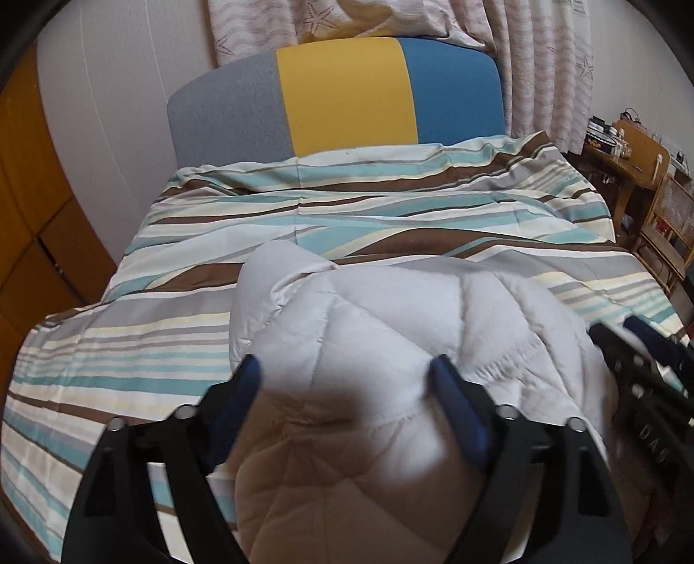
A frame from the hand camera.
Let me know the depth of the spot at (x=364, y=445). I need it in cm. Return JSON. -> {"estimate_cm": 9.5}
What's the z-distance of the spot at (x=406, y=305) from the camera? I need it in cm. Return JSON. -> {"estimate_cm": 12.5}
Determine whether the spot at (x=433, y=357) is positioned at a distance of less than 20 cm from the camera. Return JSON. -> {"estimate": true}
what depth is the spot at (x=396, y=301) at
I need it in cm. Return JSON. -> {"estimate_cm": 12.7}
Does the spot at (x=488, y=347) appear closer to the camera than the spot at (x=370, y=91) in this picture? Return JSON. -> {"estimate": true}
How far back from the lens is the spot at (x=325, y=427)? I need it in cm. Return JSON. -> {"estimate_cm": 10.5}
